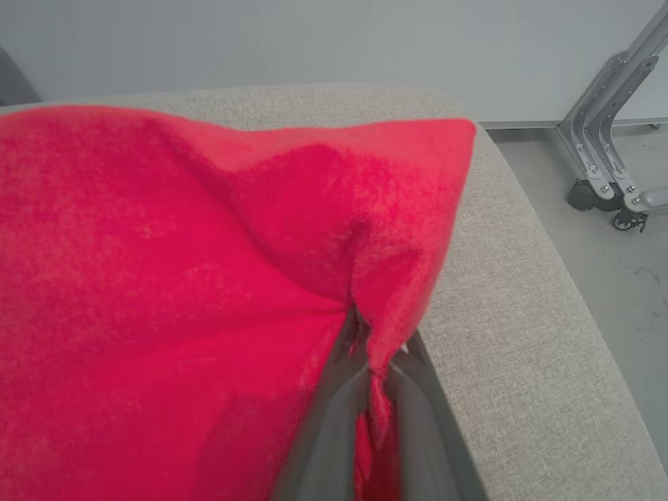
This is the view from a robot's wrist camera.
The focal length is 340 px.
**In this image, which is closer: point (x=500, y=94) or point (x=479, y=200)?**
point (x=479, y=200)

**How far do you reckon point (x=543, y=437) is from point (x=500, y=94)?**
25.6 inches

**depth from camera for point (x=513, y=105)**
25.5 inches

